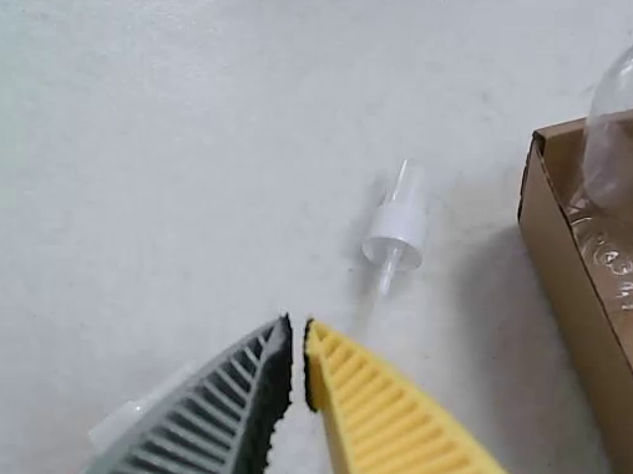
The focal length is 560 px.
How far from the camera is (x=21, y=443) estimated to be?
211mm

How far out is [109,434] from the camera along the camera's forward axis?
20.3 cm

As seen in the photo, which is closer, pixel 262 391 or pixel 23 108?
pixel 262 391

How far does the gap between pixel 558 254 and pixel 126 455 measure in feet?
0.461

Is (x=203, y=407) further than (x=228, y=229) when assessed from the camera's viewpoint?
No

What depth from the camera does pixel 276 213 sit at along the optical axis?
0.250m

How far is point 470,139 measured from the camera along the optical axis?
0.254 m

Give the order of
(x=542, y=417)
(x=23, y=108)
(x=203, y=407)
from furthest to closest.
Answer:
(x=23, y=108) → (x=542, y=417) → (x=203, y=407)

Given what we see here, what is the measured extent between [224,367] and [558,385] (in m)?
0.129

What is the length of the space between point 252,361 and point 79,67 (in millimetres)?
276

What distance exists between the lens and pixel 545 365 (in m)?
0.193

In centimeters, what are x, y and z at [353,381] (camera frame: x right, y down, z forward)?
(0.7, 2.9, 11.3)

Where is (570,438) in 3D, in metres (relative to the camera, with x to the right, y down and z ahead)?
(0.082, 0.065, 0.179)

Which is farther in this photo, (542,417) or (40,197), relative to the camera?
(40,197)

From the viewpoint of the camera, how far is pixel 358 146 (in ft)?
0.865

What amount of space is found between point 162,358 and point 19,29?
259mm

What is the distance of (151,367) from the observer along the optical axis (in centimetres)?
21.9

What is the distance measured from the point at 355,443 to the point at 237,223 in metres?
0.165

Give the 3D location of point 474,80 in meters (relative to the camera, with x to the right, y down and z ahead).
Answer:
(0.077, -0.077, 0.274)

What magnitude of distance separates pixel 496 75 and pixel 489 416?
0.546ft

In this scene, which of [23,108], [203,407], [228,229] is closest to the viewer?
[203,407]

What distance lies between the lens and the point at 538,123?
0.828 feet

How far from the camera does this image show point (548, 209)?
177mm
